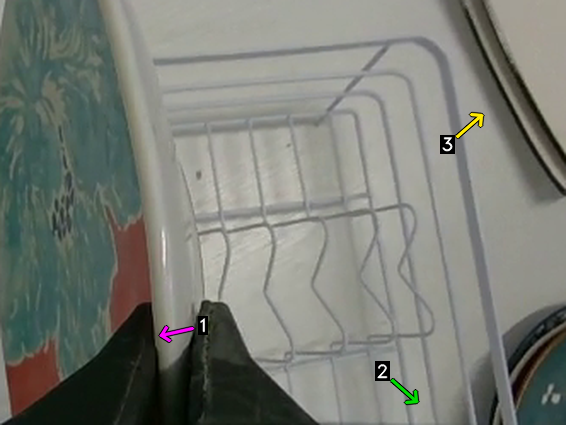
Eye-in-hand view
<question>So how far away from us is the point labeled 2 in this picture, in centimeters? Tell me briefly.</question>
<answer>About 49.1 centimeters from the camera.</answer>
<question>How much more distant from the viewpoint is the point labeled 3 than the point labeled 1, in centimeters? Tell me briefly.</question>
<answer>Around 42.1 centimeters, I think.</answer>
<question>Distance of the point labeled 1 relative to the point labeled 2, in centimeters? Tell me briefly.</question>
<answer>About 40.9 centimeters, straight-line.</answer>
